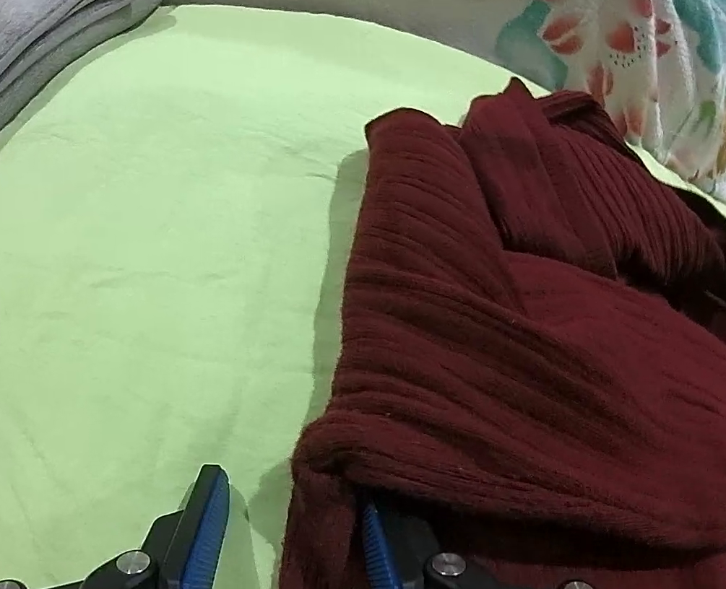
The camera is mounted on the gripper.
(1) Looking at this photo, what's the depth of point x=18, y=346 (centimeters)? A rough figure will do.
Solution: 11
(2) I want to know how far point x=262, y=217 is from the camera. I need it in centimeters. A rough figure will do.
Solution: 18
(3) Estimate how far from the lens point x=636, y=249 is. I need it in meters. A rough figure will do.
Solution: 0.22
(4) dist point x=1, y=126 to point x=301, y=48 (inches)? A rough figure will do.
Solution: 8
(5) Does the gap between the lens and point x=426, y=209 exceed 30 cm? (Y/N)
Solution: N
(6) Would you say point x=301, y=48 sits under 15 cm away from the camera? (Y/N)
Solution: N
